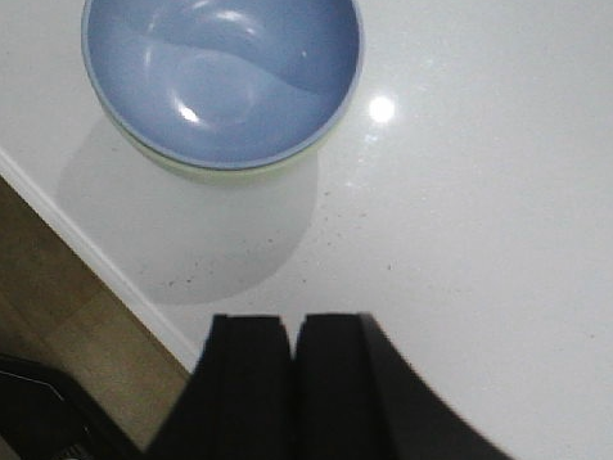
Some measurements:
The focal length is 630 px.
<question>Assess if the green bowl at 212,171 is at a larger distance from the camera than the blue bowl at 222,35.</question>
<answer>no</answer>
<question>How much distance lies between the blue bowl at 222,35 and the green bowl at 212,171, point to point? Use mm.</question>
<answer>106 mm</answer>
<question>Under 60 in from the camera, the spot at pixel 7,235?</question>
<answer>yes</answer>
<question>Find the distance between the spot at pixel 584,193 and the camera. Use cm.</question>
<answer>37.1 cm</answer>
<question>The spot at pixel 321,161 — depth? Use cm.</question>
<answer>36.3 cm</answer>
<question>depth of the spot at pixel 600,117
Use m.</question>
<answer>0.391 m</answer>
